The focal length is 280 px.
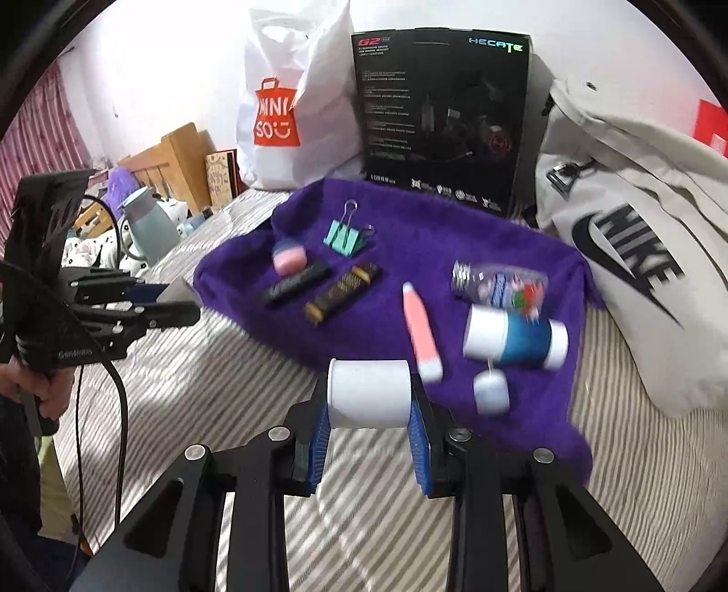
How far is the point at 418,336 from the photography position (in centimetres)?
20.4

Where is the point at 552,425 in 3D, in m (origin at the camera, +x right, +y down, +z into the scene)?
(0.106, 0.067, 0.128)

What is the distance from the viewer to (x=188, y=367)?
0.22m

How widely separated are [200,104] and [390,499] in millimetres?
998

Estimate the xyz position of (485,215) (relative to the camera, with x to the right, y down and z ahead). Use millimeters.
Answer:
(119, -98, 261)

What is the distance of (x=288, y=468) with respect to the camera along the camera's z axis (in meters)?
0.07

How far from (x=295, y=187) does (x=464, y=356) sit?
35.2 cm

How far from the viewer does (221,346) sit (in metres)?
0.23

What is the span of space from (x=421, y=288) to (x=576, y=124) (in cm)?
22.2

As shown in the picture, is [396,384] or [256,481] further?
[396,384]

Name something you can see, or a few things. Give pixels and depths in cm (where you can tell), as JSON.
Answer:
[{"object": "blue-and-white jar", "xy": [514, 339], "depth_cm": 17.0}, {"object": "clear bottle", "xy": [500, 282]}, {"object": "small cap", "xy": [490, 390], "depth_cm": 16.2}]

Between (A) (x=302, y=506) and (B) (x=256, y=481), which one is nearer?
(B) (x=256, y=481)

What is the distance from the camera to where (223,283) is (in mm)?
233

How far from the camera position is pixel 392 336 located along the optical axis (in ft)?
0.72

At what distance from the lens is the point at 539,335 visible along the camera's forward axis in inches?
6.55

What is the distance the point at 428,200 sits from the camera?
287 mm

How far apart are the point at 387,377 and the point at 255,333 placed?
0.531 ft

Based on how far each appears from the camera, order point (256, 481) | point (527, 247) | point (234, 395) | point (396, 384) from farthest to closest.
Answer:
point (527, 247) > point (234, 395) > point (396, 384) > point (256, 481)
